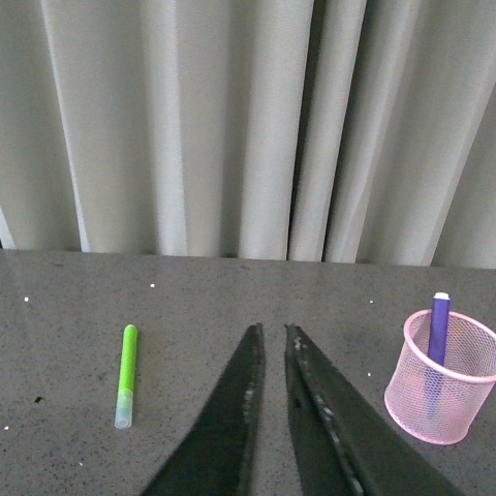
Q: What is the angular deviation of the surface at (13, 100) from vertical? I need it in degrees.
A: Approximately 4 deg.
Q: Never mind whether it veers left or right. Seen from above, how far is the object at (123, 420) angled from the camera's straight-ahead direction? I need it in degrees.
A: Approximately 13 deg.
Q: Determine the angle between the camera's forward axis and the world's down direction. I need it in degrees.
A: Approximately 61 deg.
